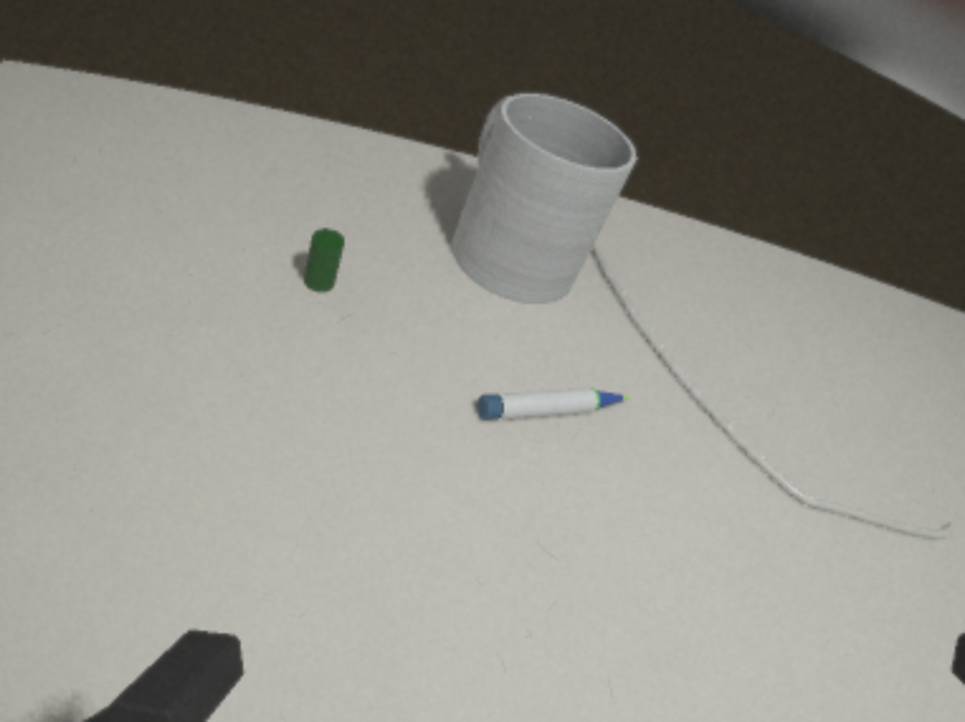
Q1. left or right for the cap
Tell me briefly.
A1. Left!

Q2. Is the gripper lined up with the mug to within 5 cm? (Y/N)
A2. N

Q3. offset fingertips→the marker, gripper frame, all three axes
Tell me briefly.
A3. Move the gripper 1.1 cm left, 0.2 cm up and 28.1 cm forward.

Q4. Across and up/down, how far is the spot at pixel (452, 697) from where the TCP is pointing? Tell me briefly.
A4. It needs 4.4 cm left and 9.5 cm down.

